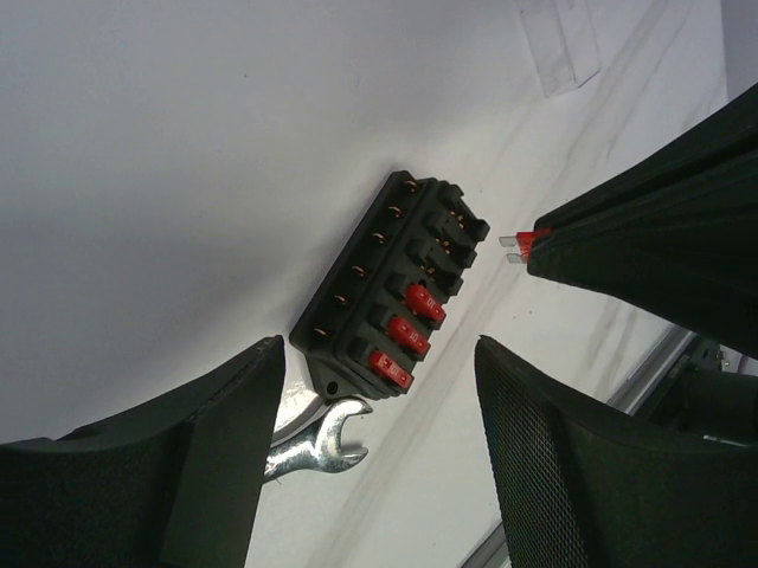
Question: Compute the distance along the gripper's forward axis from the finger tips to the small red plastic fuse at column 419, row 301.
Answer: Close to 3.0 cm.

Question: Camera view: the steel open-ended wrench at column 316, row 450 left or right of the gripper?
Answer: The answer is left.

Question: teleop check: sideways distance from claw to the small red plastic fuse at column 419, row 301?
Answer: Estimate: 2.2 cm right.

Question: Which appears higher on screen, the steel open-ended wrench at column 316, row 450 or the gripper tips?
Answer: The gripper tips are higher in the image.

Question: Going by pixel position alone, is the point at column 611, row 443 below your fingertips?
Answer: Yes.

